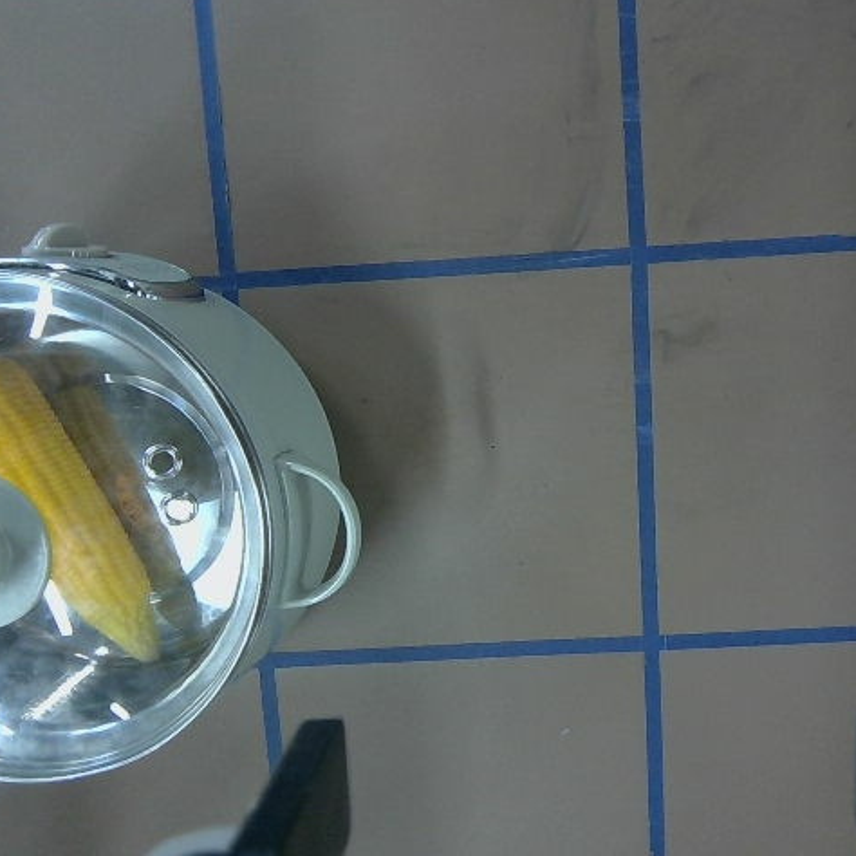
> lateral/vertical alignment correction for the corn @ [9, 436]
[centimetres]
left by 27.5 cm and up by 2.8 cm
> How far does the lid sit from the gripper fingertips (centimetres)?
35.7 cm
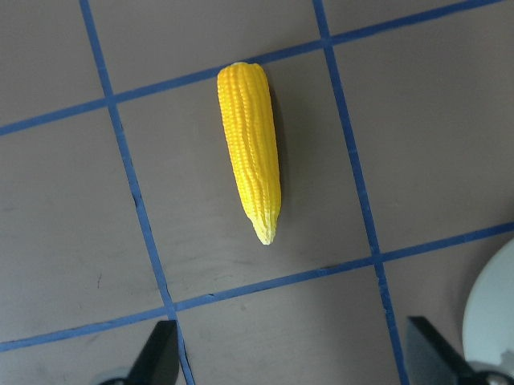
> lateral/vertical alignment correction for the corn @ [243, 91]
[centimetres]
left by 2.7 cm and up by 13.5 cm
